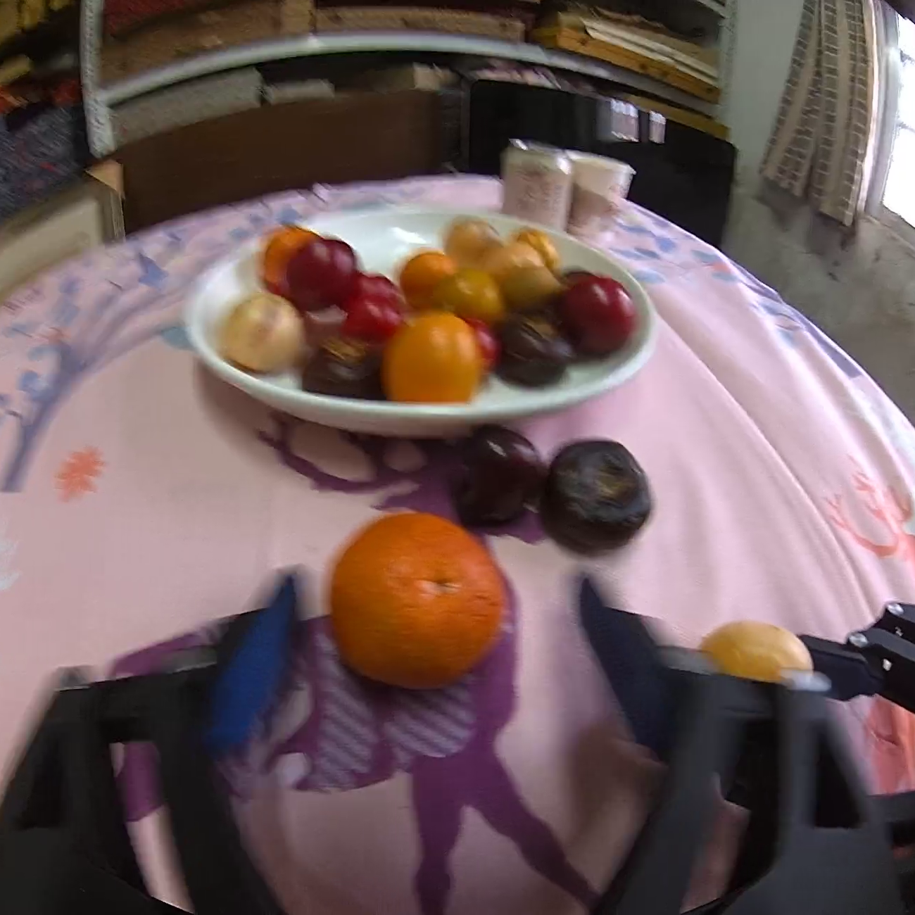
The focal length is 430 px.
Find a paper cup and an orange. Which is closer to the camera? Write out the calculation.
Paper cup: pixel (598, 191), depth ≈ 33.5 cm
Orange: pixel (419, 599), depth ≈ 9.8 cm
Comparison: 9.8 < 33.5
Answer: orange
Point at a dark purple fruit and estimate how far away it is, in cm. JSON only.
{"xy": [598, 504], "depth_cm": 13.8}
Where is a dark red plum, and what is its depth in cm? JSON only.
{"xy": [500, 476], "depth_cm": 14.1}
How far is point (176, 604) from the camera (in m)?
0.126
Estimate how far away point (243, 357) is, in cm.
17.3
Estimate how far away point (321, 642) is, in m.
0.123
